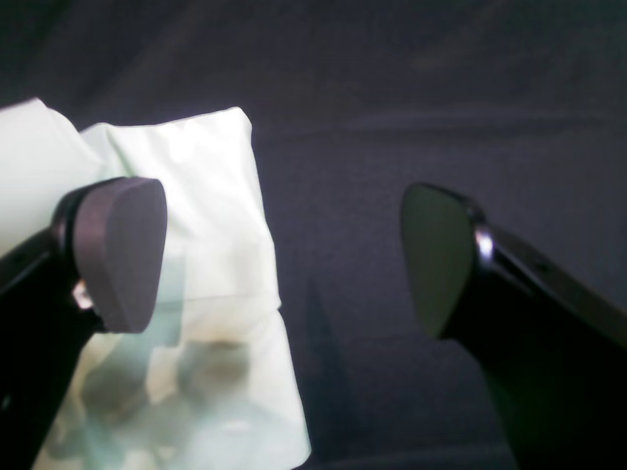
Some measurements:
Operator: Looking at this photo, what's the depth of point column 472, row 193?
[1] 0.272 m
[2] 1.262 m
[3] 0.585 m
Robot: [1] 0.272 m
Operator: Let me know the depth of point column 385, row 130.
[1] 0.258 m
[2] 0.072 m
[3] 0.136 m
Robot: [1] 0.258 m
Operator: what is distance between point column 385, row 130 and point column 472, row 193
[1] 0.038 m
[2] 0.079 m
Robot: [2] 0.079 m
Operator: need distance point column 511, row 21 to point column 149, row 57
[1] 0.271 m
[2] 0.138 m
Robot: [1] 0.271 m
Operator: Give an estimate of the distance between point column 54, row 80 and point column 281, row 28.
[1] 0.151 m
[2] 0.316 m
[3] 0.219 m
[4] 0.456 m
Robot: [1] 0.151 m
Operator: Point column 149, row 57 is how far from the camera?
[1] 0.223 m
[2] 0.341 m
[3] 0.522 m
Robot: [1] 0.223 m
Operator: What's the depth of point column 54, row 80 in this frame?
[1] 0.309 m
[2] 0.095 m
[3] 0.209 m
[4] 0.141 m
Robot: [3] 0.209 m
